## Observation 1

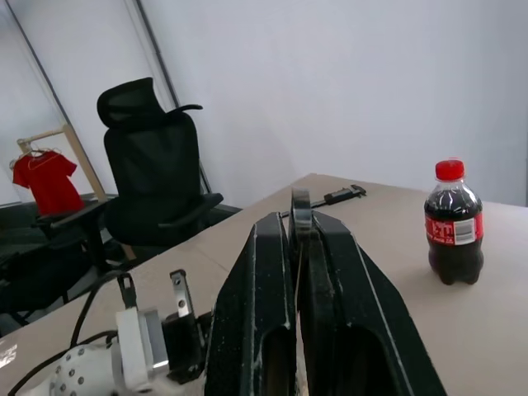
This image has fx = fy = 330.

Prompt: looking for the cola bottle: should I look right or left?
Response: right

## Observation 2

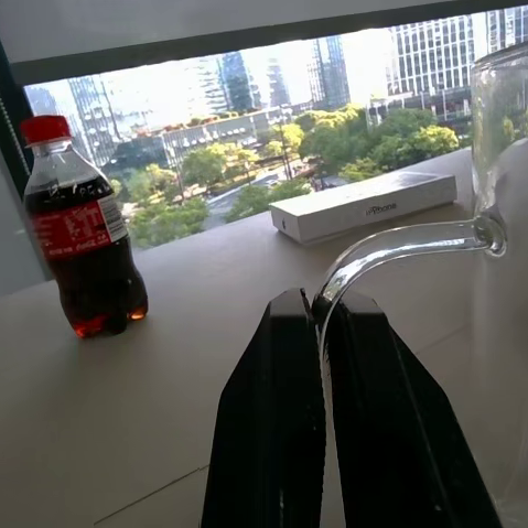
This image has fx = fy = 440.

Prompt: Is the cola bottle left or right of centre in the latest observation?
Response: left

